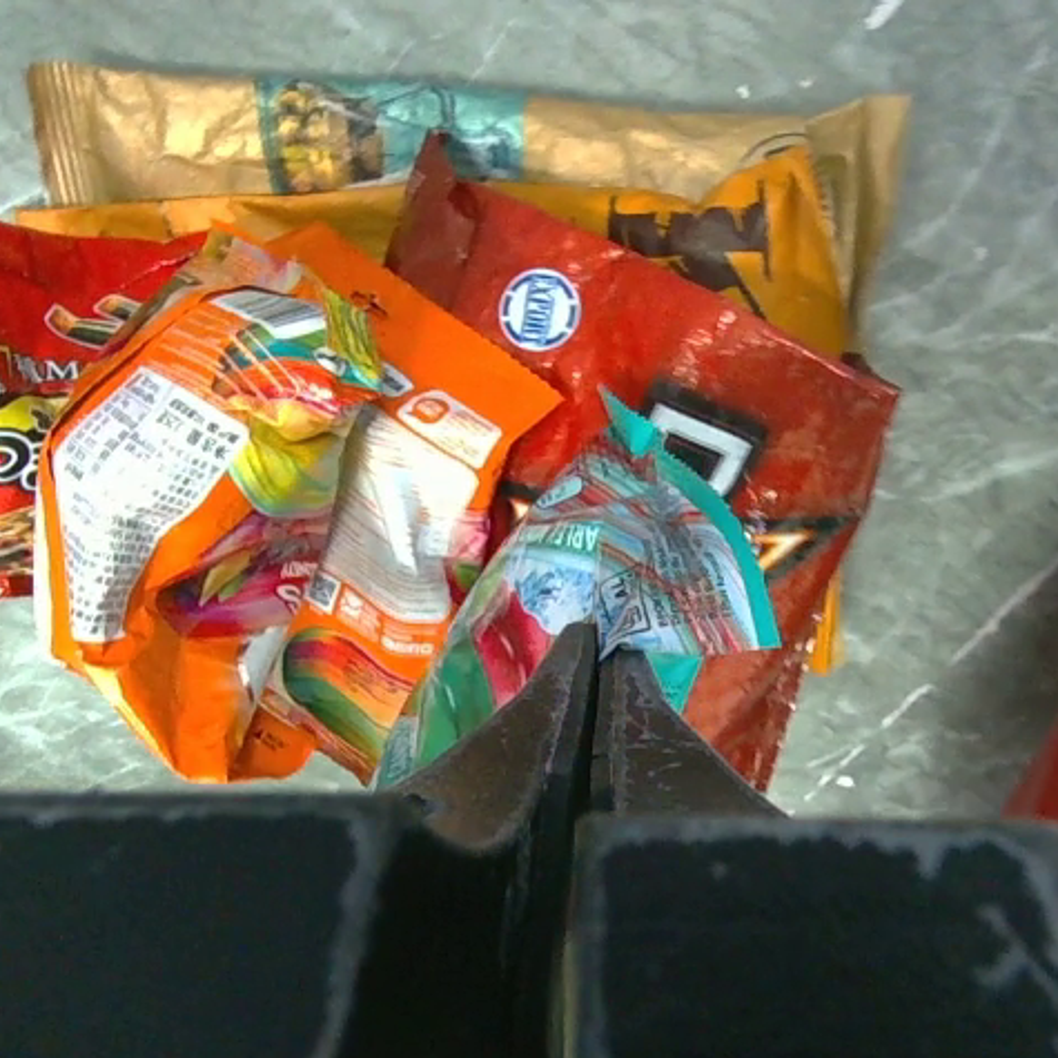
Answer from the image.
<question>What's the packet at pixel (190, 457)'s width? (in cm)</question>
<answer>7.4</answer>
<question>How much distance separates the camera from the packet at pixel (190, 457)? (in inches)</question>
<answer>7.6</answer>
